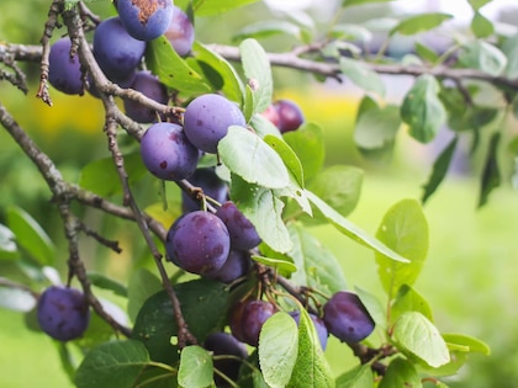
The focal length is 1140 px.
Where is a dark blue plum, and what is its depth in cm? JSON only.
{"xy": [117, 52], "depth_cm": 58.0}
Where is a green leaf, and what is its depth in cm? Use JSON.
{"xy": [403, 242], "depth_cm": 59.7}
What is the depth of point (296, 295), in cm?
57.0
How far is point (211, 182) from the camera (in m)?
0.587
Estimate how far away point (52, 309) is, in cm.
65.5
